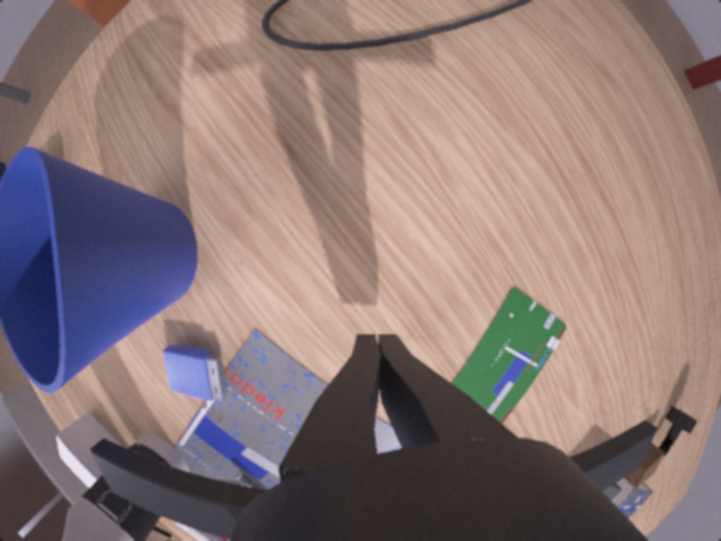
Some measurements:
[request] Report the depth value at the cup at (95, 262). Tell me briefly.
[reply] That's 5.6 cm.
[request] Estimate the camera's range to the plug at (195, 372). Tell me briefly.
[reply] The camera is 13.0 cm from the plug at (195, 372).
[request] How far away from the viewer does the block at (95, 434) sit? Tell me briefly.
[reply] About 14.0 cm from the camera.
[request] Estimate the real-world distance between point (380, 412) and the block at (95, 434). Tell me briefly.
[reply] I get 26.5 cm.
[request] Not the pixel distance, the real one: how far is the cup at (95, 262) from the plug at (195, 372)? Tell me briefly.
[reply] Estimated: 9.7 cm.
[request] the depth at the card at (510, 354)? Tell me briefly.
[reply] Roughly 14.1 cm from the viewpoint.
